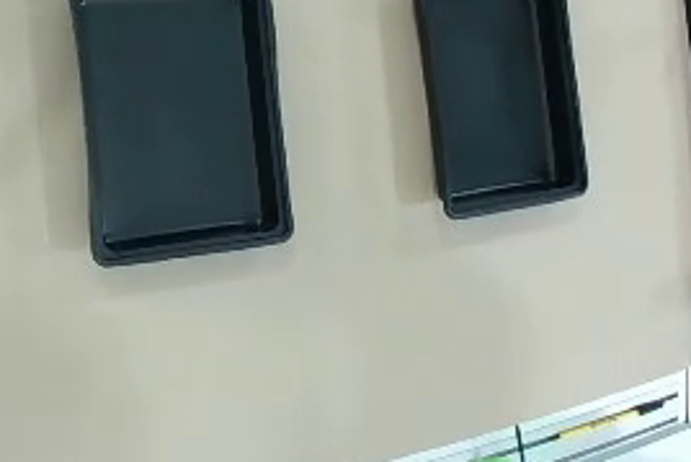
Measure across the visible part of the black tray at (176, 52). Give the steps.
Physical size ≈ 13.0 cm
Edge pixels: (87, 120), (276, 102)
Size in the image = √((276 − 87)² + (120 − 102)²) = 190 px
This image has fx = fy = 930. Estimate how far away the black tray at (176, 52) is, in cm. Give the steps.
Distance = focal length × physical size / size in the image = 930 × 13.0 / 190 = 63.6 cm
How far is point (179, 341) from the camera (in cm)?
64.3
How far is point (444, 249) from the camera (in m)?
0.702
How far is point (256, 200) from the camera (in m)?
0.652
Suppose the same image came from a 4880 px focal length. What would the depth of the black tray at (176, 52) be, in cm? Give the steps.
Distance = focal length × physical size / size in the image = 4880 × 13.0 / 190 = 333.9 cm
